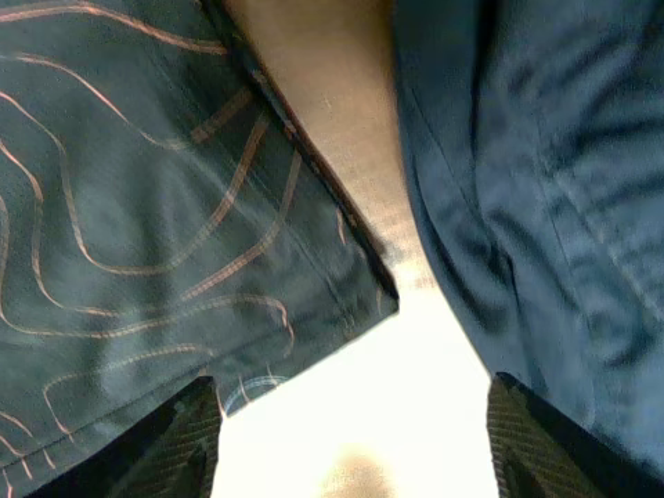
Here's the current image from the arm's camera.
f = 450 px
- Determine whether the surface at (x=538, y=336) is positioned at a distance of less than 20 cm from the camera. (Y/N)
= Y
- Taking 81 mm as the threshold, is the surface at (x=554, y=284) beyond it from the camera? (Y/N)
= Y
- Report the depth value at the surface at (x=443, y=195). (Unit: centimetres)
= 13.9
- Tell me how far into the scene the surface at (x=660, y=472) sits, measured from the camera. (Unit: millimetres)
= 164
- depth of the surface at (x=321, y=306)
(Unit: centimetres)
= 17.9
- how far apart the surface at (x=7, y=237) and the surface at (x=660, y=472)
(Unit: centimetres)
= 25.6
